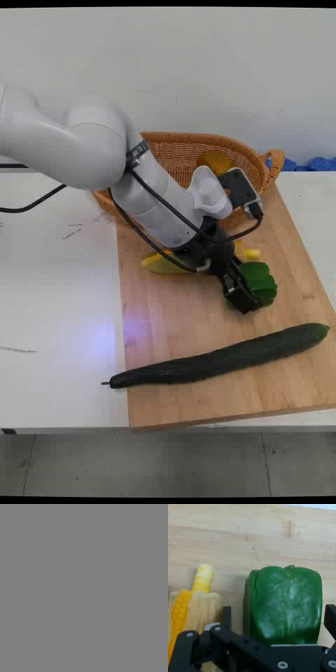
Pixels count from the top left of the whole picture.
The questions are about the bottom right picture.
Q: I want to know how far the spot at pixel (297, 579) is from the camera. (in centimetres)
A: 17.4
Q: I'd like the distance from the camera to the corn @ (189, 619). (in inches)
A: 6.5
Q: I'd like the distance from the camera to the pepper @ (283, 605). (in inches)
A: 6.4
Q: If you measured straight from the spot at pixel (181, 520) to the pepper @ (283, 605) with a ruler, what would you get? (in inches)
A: 6.6
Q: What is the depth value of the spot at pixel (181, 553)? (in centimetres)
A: 23.8
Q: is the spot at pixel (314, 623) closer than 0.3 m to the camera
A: Yep.
